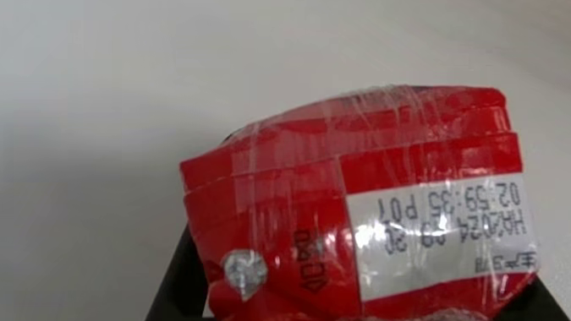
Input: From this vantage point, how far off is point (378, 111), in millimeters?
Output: 79 mm, roughly.
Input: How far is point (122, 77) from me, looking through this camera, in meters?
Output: About 0.180 m from the camera.
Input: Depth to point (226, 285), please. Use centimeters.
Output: Roughly 7.4 cm from the viewpoint.
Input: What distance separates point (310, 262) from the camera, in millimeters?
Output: Depth: 70 mm.
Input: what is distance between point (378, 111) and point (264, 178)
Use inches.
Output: Roughly 0.8 in in a straight line.
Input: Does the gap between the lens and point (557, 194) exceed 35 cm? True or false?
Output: False.
